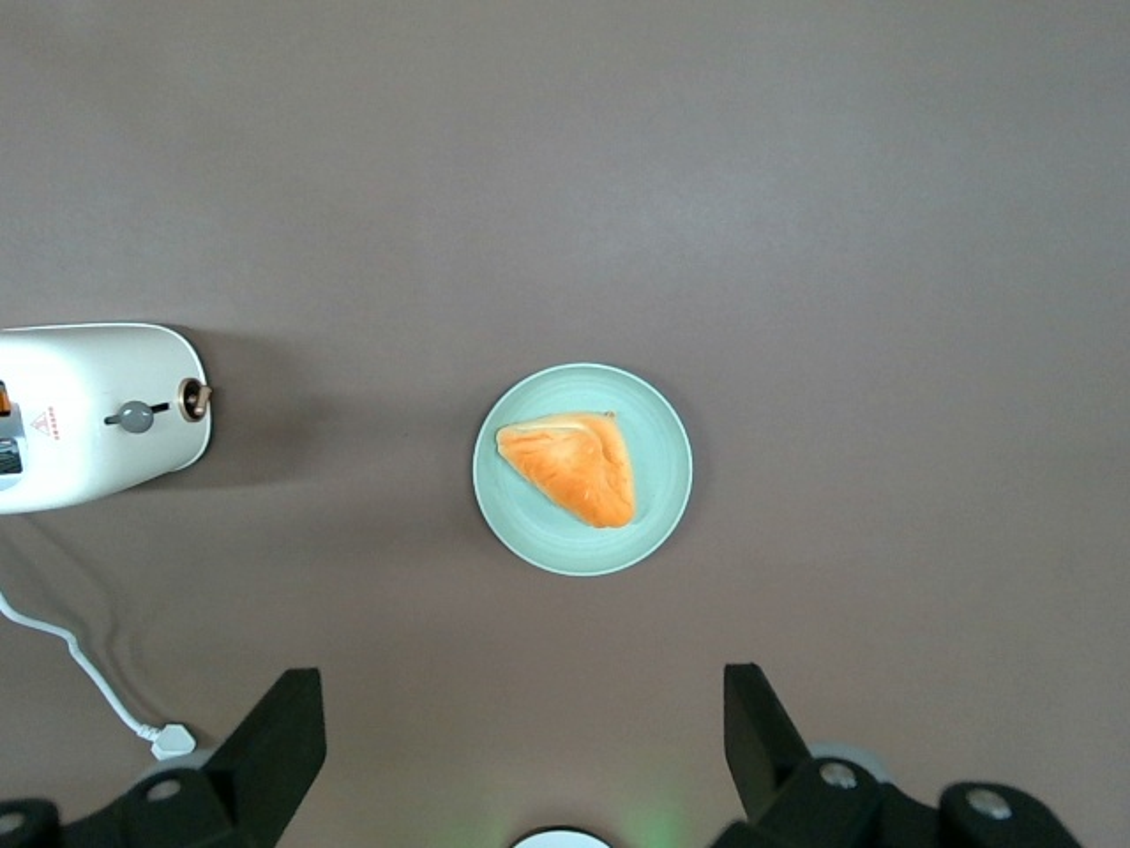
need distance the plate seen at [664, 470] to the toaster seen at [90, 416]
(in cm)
45.4 cm.
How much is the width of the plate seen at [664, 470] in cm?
20.1 cm.
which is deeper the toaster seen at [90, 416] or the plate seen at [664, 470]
The plate.
